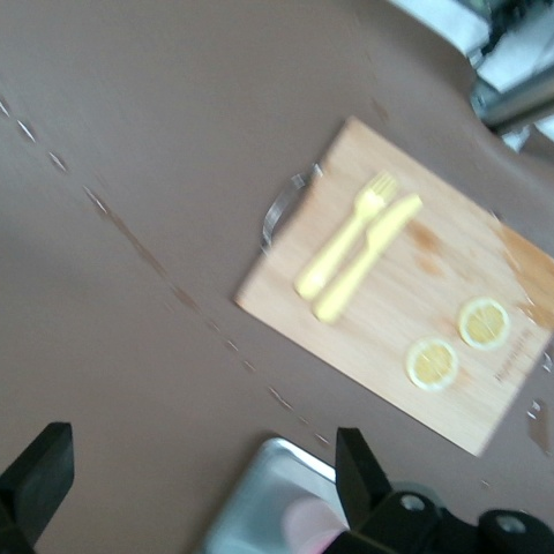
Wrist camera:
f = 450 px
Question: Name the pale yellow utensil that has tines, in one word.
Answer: Fork

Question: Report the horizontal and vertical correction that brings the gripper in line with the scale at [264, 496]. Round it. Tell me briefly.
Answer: Slide 4 centimetres right and 19 centimetres down.

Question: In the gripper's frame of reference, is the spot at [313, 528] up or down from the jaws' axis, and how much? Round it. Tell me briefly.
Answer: That's 19 centimetres down, gripper frame.

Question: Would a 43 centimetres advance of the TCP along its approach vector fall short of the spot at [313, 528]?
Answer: no

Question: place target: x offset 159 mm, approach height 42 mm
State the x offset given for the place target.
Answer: The x offset for the place target is 159 mm.

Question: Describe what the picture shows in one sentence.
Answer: A wooden cutting board with a yellow fork, a yellow knife and two lemon slices lies on a wet brown surface, with black gripper fingers and part of a metal tray at the bottom edge.

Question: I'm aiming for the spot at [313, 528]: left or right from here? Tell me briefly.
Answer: Right, as far as I can tell.

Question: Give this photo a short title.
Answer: Lemon slices and yellow cutlery on a board

